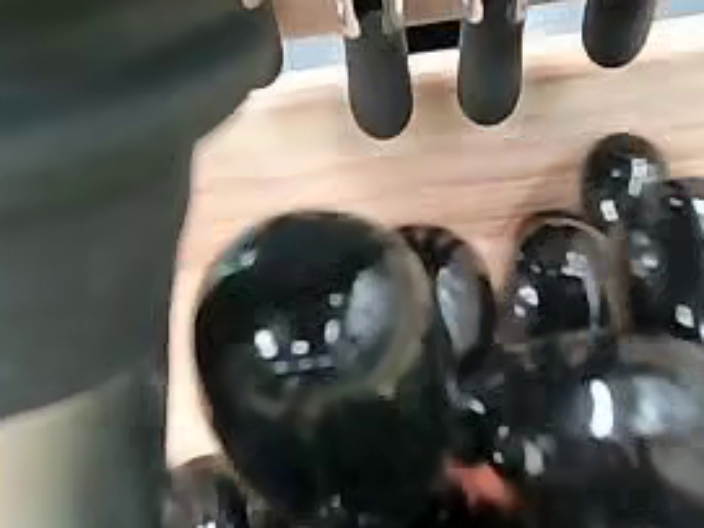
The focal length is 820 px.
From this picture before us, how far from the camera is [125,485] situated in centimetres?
6.8

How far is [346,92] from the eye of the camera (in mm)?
178

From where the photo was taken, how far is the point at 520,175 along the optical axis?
193mm

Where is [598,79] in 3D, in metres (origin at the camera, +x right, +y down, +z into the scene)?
(0.053, -0.040, 0.174)

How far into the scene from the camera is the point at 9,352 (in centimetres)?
5.6

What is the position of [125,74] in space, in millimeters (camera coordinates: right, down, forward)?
(-14, -12, 50)

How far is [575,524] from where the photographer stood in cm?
7.4

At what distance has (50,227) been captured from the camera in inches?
2.03

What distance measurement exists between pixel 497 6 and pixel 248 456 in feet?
0.305

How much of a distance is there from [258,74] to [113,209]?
0.046 feet

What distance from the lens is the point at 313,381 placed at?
0.074 metres

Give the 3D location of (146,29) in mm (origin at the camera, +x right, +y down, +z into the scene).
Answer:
(-12, -14, 50)

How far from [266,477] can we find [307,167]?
0.123 meters

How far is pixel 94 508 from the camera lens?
0.066m

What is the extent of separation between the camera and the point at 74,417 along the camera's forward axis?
6.1 centimetres
